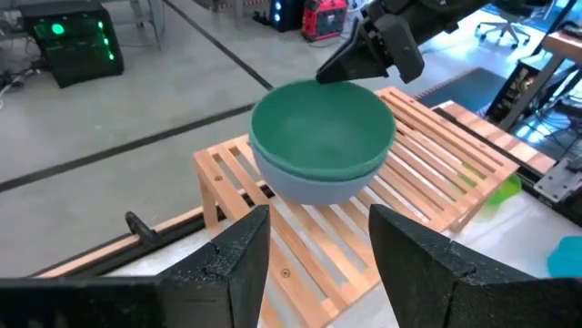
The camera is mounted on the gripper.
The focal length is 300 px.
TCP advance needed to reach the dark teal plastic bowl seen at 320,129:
26 centimeters
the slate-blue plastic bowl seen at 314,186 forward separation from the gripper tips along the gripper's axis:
16 centimeters
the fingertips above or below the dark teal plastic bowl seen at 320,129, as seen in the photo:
below
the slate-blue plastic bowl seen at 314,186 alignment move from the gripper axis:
right by 1 centimeter, down by 6 centimeters
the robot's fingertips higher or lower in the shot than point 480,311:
higher
